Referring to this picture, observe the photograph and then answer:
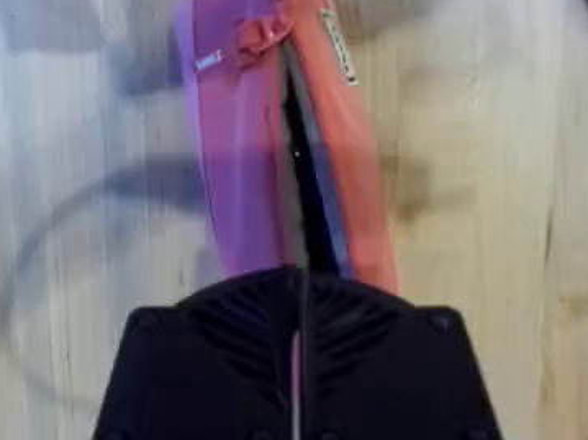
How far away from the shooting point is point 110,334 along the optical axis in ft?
1.088

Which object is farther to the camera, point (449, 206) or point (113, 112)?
point (449, 206)

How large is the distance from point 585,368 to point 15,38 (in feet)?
1.213

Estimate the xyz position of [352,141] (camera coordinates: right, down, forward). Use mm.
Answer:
(25, -33, 251)

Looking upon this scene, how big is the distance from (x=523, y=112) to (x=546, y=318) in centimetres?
12.2

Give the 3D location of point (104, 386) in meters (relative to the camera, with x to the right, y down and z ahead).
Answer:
(-0.107, 0.094, 0.335)

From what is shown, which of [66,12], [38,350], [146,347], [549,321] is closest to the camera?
[146,347]

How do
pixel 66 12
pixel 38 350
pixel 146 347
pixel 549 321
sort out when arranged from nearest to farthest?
1. pixel 146 347
2. pixel 66 12
3. pixel 38 350
4. pixel 549 321

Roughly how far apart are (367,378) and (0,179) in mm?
254

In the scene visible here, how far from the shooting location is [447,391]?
0.130 metres

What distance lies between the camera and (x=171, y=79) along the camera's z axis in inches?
12.41

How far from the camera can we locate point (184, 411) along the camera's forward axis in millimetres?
124

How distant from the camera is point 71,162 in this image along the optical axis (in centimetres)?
31.6

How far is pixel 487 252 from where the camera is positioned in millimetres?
345

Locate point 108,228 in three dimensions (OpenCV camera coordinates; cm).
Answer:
(-10.0, 0.4, 32.3)

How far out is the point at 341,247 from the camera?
9.59 inches

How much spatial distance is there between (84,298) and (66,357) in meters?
0.036

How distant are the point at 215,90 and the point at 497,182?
0.565ft

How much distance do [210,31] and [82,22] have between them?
88 millimetres

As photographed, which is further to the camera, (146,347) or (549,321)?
(549,321)

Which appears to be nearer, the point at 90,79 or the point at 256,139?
the point at 256,139

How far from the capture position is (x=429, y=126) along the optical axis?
33.2cm

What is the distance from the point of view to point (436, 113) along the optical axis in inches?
13.03
